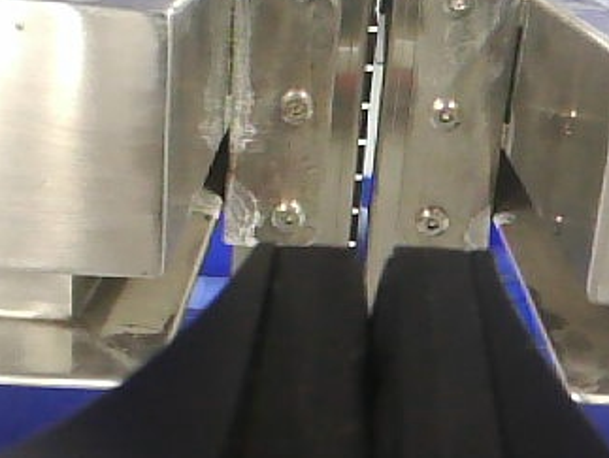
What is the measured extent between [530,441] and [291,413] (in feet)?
0.068

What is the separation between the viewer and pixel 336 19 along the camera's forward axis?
0.337 metres

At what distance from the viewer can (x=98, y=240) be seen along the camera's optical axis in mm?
235

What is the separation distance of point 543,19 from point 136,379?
0.818 ft

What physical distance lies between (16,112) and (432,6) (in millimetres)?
171

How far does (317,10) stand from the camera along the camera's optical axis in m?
0.334

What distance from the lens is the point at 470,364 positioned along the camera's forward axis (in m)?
0.092

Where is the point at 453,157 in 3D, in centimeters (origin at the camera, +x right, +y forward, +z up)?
(5.9, 36.4, 2.8)

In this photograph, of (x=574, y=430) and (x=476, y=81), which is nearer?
(x=574, y=430)

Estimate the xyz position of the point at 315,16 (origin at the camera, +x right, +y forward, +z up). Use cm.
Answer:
(0.4, 33.5, 7.8)

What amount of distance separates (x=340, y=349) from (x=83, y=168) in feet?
0.486

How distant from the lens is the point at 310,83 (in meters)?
0.344

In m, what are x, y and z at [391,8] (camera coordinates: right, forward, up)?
(0.033, 0.343, 0.083)

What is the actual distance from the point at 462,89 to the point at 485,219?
2.33 inches

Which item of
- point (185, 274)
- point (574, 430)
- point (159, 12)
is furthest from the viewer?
point (185, 274)

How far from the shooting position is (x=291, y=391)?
8.8 cm

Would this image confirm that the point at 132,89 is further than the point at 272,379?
Yes

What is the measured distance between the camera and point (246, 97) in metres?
0.348

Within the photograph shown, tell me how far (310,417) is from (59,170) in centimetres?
15.9

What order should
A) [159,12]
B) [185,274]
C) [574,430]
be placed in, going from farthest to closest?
[185,274], [159,12], [574,430]

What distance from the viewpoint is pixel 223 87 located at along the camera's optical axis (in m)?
0.330

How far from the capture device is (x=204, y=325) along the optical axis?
0.318 feet
